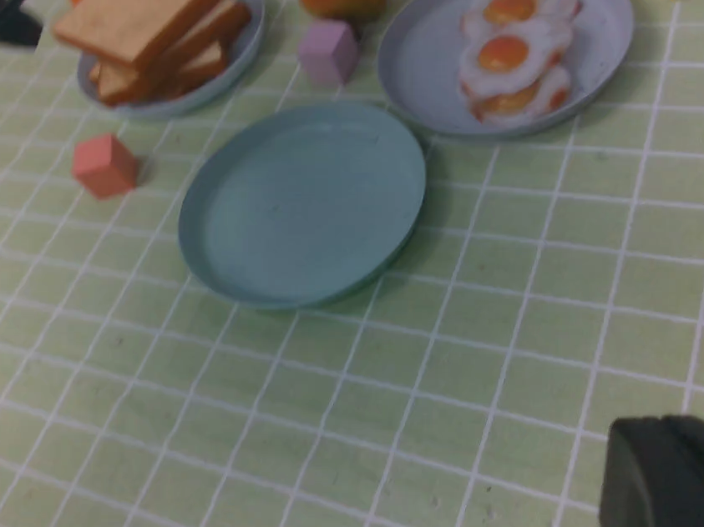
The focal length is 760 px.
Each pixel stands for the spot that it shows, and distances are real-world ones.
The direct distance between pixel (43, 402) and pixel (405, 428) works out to 0.267 m.
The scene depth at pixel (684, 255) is 0.448 m.
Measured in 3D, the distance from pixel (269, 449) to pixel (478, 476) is 0.130 m.
